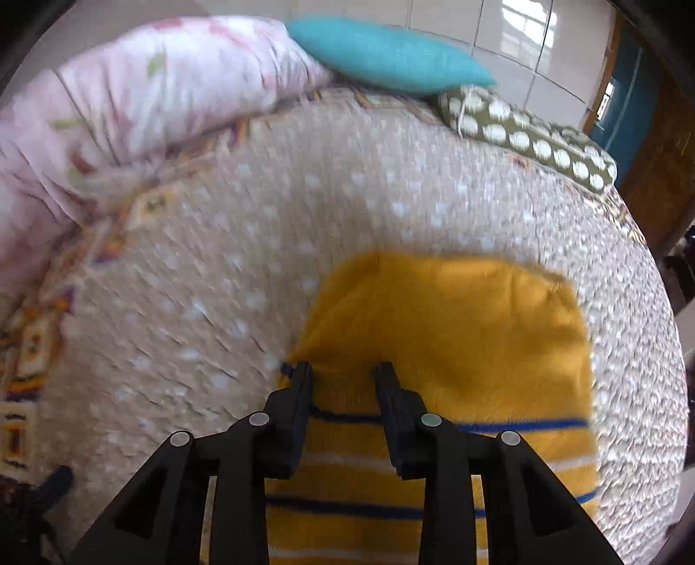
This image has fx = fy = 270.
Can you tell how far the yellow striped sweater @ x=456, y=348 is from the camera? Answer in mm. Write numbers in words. One hundred thirty-two millimetres.
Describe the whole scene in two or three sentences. A black two-fingered gripper reaches over a mustard-yellow piece of clothing with blue and white stripes, laid on a bed or similar surface with a speckled grey-and-white cover. Around the far edges are a floral pink-and-white bundle or pillow, a teal cushion and an olive cushion with white spots. Pale tiles line the wall behind, and a doorway is partly visible at the right.
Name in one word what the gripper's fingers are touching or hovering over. Clothing
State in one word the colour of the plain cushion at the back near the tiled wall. Teal
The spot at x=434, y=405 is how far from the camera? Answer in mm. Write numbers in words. One hundred twenty millimetres.
